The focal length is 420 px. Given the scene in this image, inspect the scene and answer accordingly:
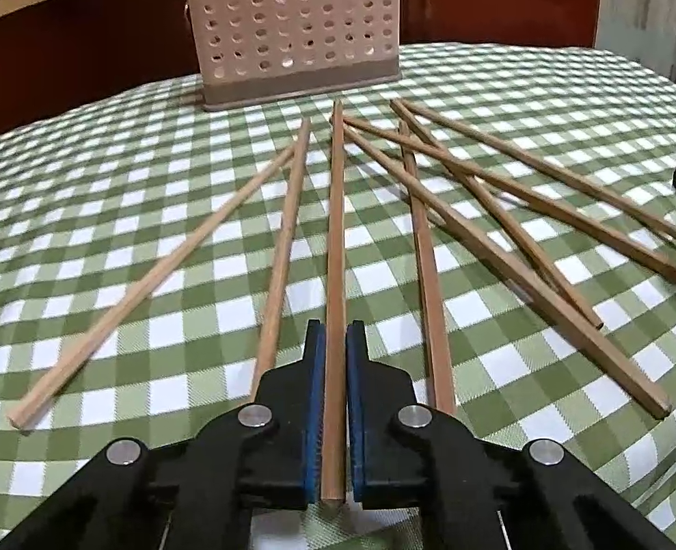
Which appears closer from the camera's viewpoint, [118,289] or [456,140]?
[118,289]

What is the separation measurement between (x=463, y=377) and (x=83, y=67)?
3.133 ft

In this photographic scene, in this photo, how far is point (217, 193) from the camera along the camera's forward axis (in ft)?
0.751

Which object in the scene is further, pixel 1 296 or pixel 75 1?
pixel 75 1

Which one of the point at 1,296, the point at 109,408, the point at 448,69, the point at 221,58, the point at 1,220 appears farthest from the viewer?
the point at 448,69

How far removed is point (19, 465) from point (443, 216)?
20.7cm

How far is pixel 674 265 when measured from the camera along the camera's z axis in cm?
15.6

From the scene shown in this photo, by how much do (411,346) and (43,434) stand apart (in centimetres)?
14.0

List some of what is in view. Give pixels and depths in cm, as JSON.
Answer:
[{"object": "holder", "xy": [296, 15], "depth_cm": 28.6}]

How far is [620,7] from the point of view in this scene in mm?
1081

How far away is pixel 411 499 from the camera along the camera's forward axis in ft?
0.213

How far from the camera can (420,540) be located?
9.7cm

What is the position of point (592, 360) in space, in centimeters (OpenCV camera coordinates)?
(9.3, 3.4, 13.3)

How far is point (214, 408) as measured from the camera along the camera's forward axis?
5.19 inches

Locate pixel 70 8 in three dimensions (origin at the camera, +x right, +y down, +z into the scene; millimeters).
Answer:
(-563, -535, 614)

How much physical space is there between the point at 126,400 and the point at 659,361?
199mm

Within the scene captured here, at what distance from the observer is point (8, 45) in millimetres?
511

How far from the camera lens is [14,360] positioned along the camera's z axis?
141 millimetres
